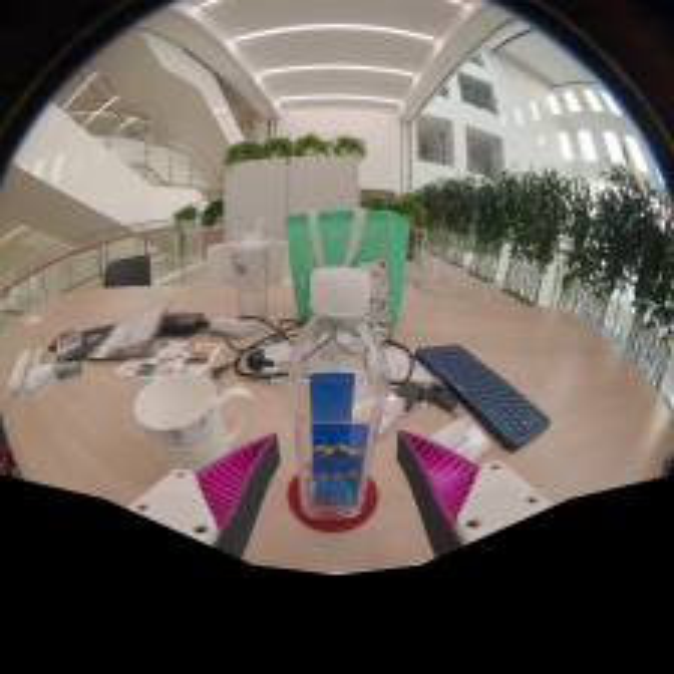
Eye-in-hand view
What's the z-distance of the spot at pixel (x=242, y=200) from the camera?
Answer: About 260.8 centimeters
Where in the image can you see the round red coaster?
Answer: (x=335, y=525)
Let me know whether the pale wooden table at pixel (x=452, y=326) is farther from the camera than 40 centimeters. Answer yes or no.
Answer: Yes
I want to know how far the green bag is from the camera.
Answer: About 52.9 centimeters
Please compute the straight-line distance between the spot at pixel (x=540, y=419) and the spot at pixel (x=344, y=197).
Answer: About 290.3 centimeters
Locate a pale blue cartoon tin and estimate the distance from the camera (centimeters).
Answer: No pale blue cartoon tin in view
